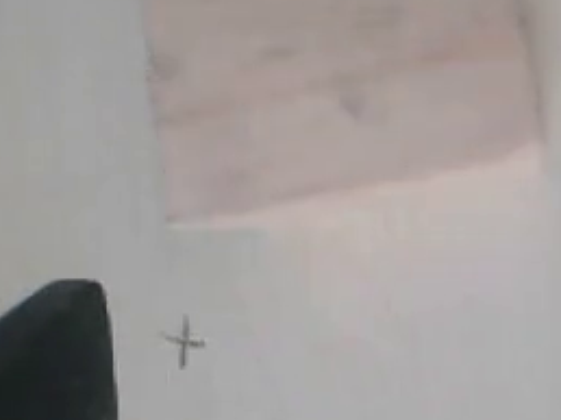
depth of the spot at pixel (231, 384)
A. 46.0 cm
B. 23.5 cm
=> B.
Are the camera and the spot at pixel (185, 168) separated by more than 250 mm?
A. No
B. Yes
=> A.
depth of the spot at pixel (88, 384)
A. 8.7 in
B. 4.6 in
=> B.
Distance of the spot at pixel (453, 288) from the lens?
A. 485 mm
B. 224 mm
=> B.
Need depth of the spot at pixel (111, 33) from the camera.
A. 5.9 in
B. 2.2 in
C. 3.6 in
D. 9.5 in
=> D.
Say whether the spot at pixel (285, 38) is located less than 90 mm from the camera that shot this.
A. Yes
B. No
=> B.
